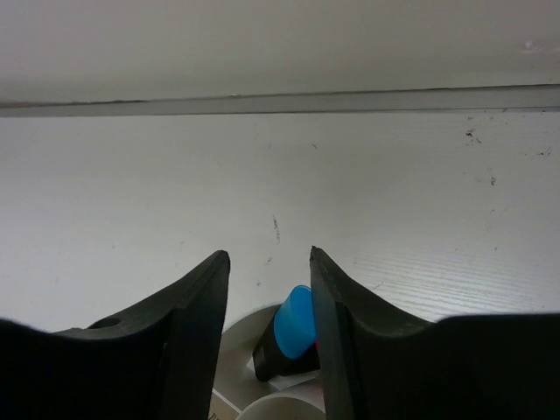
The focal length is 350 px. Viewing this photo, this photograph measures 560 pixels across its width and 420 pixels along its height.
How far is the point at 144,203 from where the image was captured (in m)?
0.370

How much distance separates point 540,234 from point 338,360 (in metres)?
0.238

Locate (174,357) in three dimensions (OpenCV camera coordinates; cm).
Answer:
(-2.2, 3.0, 7.1)

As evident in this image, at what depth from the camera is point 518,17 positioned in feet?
0.768

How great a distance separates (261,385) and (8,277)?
37.3 cm

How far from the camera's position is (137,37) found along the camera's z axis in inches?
13.27

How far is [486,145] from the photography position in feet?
0.890

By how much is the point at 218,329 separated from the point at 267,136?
258mm

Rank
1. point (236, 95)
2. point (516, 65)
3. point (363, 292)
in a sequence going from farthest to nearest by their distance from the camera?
point (236, 95), point (516, 65), point (363, 292)

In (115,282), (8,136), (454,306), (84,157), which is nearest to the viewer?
(454,306)

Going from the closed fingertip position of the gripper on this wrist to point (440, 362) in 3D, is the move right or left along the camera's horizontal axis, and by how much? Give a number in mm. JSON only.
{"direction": "right", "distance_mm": 20}

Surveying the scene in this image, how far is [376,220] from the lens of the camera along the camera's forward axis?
27.9 cm

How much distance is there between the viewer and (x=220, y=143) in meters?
0.364

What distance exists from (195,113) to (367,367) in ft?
1.274

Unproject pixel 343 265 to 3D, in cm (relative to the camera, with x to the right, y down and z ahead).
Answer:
(4.9, 4.2, 27.6)

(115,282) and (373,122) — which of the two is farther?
(115,282)

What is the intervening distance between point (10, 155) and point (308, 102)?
43.8cm

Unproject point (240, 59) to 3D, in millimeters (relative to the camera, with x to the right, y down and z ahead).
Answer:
(-41, -150, 338)

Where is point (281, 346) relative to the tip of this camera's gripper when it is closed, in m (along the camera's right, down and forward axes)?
(0.005, 0.047, 0.021)

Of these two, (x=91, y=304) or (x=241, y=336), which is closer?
(x=241, y=336)

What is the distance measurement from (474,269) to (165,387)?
0.784ft

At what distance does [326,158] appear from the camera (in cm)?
31.5

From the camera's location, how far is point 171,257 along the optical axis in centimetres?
33.3

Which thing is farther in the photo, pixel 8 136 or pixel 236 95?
pixel 8 136

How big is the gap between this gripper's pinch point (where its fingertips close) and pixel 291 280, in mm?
142

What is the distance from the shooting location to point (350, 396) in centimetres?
6.1

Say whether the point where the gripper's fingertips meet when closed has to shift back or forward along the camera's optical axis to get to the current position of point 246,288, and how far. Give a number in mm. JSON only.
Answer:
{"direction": "forward", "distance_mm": 147}
